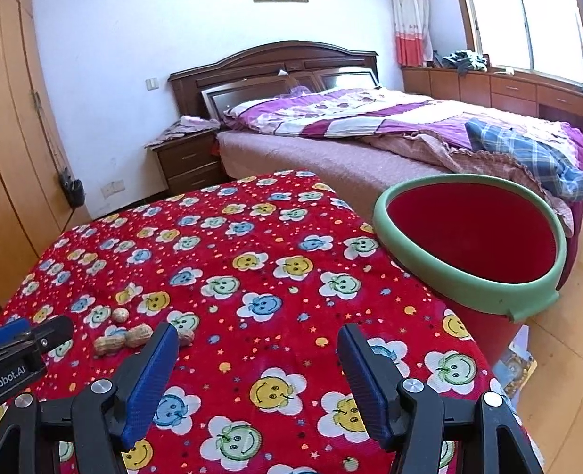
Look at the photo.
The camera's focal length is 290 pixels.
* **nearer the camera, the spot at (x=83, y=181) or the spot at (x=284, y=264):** The spot at (x=284, y=264)
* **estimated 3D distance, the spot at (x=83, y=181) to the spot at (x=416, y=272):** 2.24m
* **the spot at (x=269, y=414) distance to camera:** 0.16m
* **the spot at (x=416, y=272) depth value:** 0.24m
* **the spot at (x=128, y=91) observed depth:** 1.68m
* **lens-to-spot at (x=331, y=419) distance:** 0.15m
